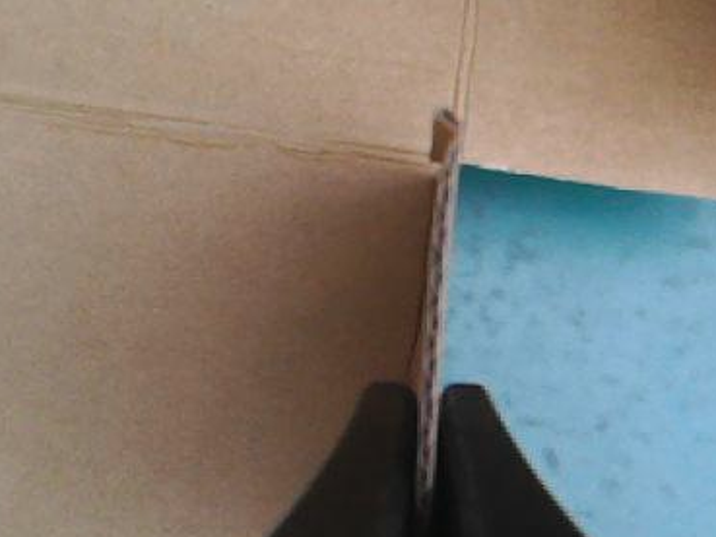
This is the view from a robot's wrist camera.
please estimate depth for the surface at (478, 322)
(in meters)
0.223 meters
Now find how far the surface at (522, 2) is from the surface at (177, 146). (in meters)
0.084 meters
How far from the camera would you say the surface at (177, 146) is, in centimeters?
20.2 centimeters
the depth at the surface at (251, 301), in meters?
0.200 meters
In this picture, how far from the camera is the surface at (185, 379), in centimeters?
19.8 centimeters
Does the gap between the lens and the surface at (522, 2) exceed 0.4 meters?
no
